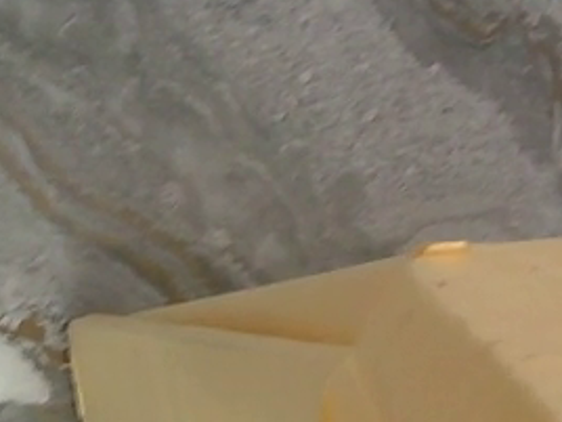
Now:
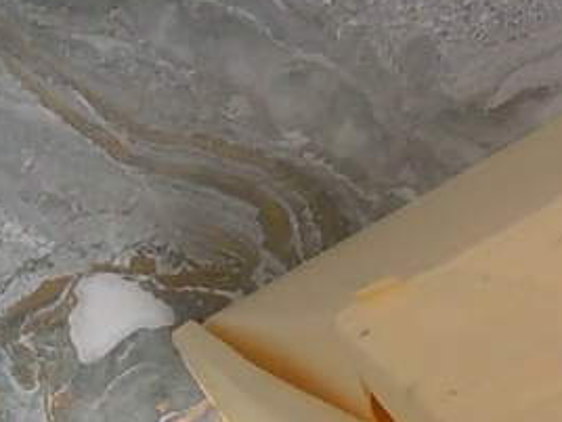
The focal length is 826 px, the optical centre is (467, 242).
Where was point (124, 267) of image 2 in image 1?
[11, 328]
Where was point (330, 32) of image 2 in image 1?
[274, 146]
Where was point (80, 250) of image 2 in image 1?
out of view
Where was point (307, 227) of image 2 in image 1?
hidden
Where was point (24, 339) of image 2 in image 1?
out of view
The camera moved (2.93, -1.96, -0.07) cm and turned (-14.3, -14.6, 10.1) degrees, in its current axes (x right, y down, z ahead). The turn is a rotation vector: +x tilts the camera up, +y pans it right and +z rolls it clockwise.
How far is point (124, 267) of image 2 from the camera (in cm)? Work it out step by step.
Match in image 1: (11, 328)
Lens distortion: small
Corrected for the turn = (11, 328) rotated by (14.3, 14.6, -10.1) degrees = (260, 176)
Disparity in x = 260 - 124 = 136 px
Pixels from centre = 260 - 467 = -207 px
Depth = (focal length * move right - pixels from centre * move ahead) / disparity = (826 * 2.93 - (-207) * (-0.07)) / 136 = (2420.18 - 14.49) / 136 = 2405.69 / 136 = 17.7 cm
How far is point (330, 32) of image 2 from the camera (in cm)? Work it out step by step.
Match in image 1: (274, 146)
Lens distortion: small
Corrected for the turn = (274, 146) rotated by (14.3, 14.6, -10.1) degrees = (450, -49)
Disparity in x = 450 - 330 = 120 px
Pixels from centre = 450 - 467 = -17 px
Depth = (focal length * move right - pixels from centre * move ahead) / disparity = (826 * 2.93 - (-17) * (-0.07)) / 120 = (2420.18 - 1.19) / 120 = 2418.99 / 120 = 20.2 cm
